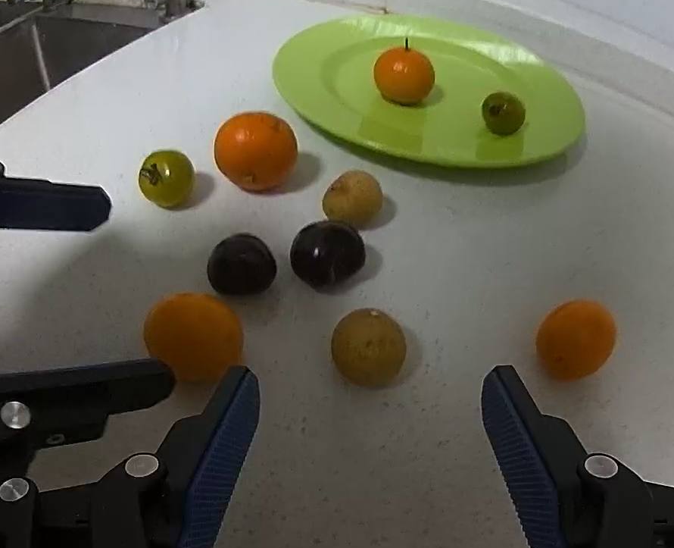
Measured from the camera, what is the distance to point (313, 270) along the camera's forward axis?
18.5 cm

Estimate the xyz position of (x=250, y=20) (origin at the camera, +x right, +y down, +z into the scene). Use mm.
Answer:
(-87, -241, 397)

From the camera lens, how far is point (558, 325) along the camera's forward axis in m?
0.17

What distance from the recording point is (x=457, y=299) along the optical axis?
19.9cm

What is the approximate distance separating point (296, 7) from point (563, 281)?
15.07 inches

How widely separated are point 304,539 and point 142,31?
1.622 ft

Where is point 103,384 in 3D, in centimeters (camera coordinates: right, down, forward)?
(-5.8, 2.8, 10.4)

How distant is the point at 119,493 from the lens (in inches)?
2.70

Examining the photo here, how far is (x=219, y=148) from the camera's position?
8.51 inches

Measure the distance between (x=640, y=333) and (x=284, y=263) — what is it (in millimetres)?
172

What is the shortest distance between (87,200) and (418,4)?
38.3cm

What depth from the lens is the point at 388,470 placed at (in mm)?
151

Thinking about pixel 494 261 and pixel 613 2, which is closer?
pixel 494 261

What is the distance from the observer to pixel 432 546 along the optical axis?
134mm

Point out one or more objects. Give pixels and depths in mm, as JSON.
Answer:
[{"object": "green plate", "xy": [553, 122], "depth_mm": 273}, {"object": "green tomato", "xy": [167, 179], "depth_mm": 211}, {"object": "small green fruit", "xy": [502, 112], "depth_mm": 260}, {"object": "brown fruit", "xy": [368, 346], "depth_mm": 156}, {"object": "orange", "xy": [194, 336], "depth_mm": 152}]

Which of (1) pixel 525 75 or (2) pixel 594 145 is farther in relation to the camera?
(1) pixel 525 75

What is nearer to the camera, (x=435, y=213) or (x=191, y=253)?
(x=191, y=253)

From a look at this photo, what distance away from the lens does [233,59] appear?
0.34 meters
